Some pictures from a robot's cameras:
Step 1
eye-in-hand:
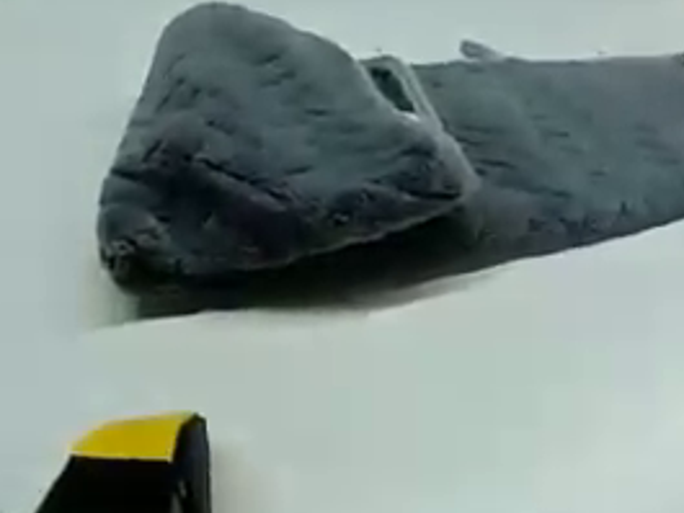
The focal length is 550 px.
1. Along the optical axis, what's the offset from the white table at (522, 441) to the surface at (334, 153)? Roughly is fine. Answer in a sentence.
It's 5 cm farther away.
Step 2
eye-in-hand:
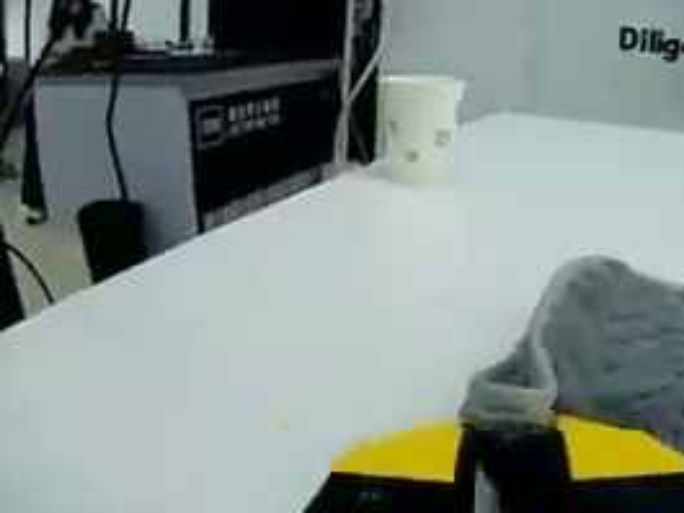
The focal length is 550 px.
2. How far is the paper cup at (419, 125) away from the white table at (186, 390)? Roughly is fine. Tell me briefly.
Roughly 30 cm in a straight line.
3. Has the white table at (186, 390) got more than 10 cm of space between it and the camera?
Yes
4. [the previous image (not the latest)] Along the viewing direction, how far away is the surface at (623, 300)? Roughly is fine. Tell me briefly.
Roughly 18 cm.
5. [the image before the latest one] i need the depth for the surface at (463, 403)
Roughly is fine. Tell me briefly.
Close to 15 cm.
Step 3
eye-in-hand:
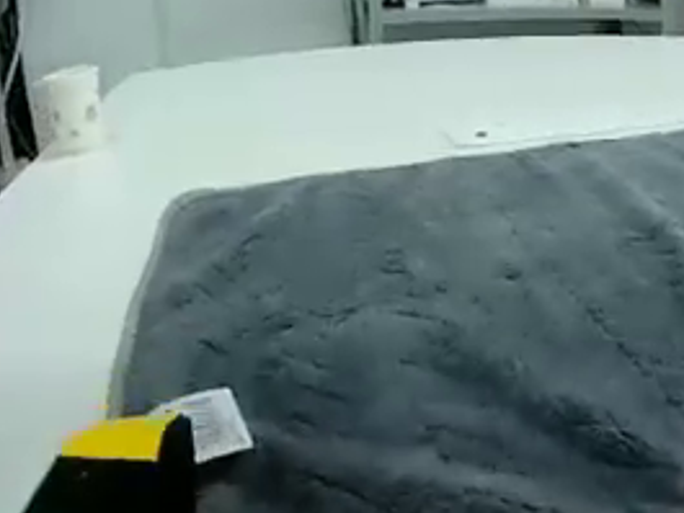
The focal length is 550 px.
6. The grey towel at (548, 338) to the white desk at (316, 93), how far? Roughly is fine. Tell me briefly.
Close to 52 cm.
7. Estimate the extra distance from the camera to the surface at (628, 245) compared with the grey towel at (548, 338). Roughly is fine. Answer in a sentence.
The surface at (628, 245) is 5 cm farther back.
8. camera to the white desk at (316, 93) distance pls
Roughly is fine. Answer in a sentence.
The depth is 67 cm.
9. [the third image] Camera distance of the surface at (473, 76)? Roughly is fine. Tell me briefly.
Looks like 71 cm.
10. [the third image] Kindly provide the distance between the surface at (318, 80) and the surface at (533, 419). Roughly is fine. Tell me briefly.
Close to 64 cm.
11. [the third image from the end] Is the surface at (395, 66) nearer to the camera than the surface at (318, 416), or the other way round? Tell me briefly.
Should be the surface at (318, 416).
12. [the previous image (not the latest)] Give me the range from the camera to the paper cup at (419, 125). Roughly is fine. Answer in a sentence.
It's about 42 cm away.
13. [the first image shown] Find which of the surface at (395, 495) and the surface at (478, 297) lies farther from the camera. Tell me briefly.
The surface at (478, 297), by depth.
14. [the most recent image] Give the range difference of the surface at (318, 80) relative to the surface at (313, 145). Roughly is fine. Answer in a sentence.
The gap is 24 cm.
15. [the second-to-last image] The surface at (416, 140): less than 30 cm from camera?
No
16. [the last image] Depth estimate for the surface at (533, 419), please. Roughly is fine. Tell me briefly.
Approximately 19 cm.
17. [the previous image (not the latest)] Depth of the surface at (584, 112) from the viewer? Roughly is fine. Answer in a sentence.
It's roughly 224 cm from the lens.
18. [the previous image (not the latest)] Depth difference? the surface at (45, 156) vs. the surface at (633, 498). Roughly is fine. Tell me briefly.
Around 215 cm deeper.
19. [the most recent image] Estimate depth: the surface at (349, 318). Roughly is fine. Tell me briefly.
26 cm.
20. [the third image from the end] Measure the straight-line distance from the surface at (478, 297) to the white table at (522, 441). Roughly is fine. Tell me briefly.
~6 cm
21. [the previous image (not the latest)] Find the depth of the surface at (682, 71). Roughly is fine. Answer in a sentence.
The depth is 196 cm.
